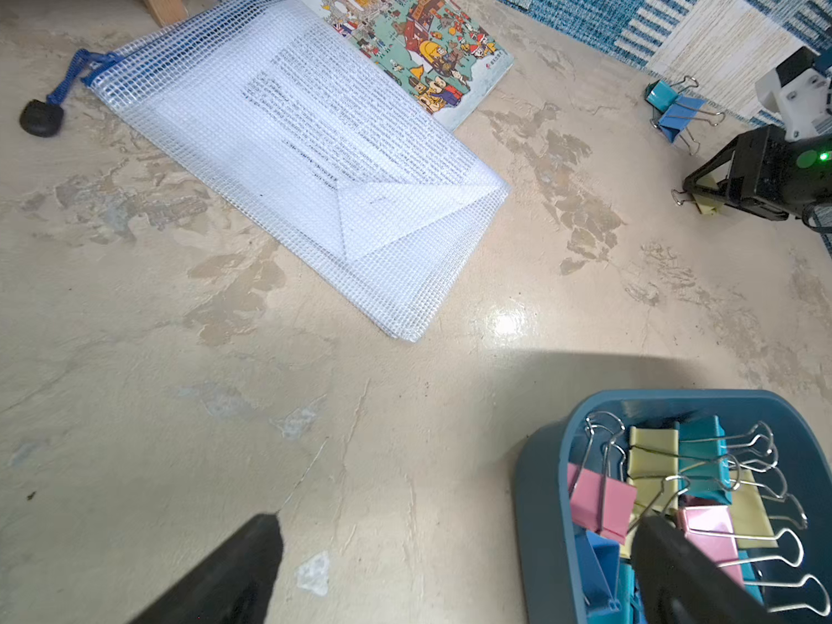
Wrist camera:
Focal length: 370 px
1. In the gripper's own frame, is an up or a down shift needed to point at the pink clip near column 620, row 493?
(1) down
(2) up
(1)
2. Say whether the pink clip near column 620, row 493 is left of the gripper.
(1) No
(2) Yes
(1)
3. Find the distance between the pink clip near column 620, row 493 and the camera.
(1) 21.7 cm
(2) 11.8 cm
(1)
